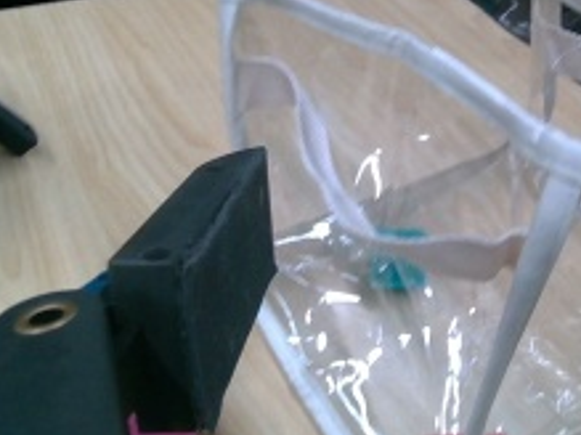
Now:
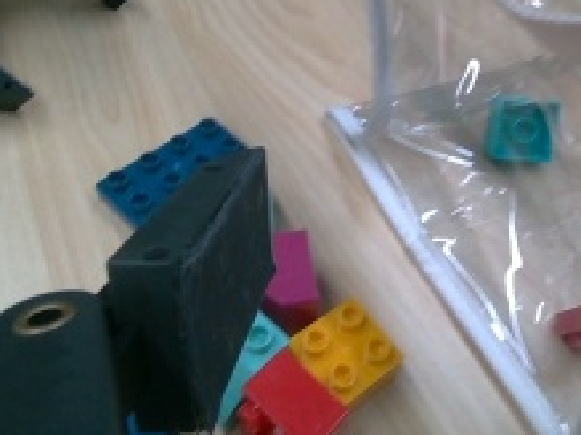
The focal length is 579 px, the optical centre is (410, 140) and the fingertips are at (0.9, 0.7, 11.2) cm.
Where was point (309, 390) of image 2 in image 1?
out of view
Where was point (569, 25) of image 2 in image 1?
[374, 244]
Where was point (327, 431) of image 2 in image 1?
out of view
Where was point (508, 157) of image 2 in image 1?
[382, 286]
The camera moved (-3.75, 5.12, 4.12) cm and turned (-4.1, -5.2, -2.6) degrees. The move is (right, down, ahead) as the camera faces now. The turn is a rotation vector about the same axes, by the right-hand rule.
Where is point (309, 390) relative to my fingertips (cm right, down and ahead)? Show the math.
Same point in image 1: out of view, so can't triangulate
Depth by eye ≈ 18.8 cm
Right of the camera = (x − centre x) × depth / focal length = (309 − 410) × 18.8 / 579 = -3.3 cm
Down from the camera = (y − centre y) × depth / focal length = (390 − 140) × 18.8 / 579 = 8.1 cm
From the fingertips = (right, down, depth) − fingertips = (-3.3, 8.1, 18.8) − (0.9, 0.7, 11.2) = (-4.2, 7.4, 7.6) cm
Would closing now pinch that exact spot? no
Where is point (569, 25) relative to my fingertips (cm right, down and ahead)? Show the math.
Same point in image 1: (374, 244)
Lens distortion: small
Corrected for the turn = (374, 244) rotated by (4.1, 5.2, 2.6) degrees = (423, 201)
Parallax in y = 201 − 25 = 176 px
Pixels from centre = 201 − 140 = 61 px
Depth = (focal length × move down − pixels from centre × move ahead) / parallax = (579 × 5.12 − 61 × 4.12) / 176 = (2964.48 − 251.32) / 176 = 2713.16 / 176 = 15.4 cm
Right of the camera = (x − centre x) × depth / focal length = (569 − 410) × 15.4 / 579 = 4.2 cm
Down from the camera = (y − centre y) × depth / focal length = (25 − 140) × 15.4 / 579 = -3.1 cm
From the fingertips = (right, down, depth) − fingertips = (4.2, -3.1, 15.4) − (0.9, 0.7, 11.2) = (3.3, -3.8, 4.2) cm
Would closing now pinch that exact spot? no
